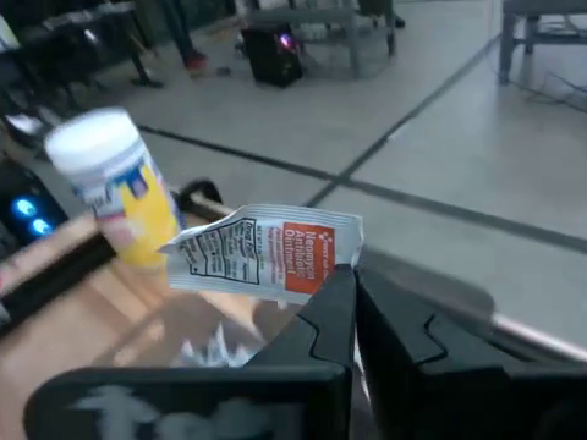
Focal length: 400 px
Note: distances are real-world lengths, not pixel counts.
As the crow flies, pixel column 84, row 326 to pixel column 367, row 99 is 2.92 metres.
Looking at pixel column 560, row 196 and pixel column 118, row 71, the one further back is pixel column 118, row 71.
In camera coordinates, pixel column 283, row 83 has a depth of 3.66 metres.
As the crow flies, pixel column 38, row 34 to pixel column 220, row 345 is 4.52 metres.
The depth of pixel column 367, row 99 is 3.11 metres.
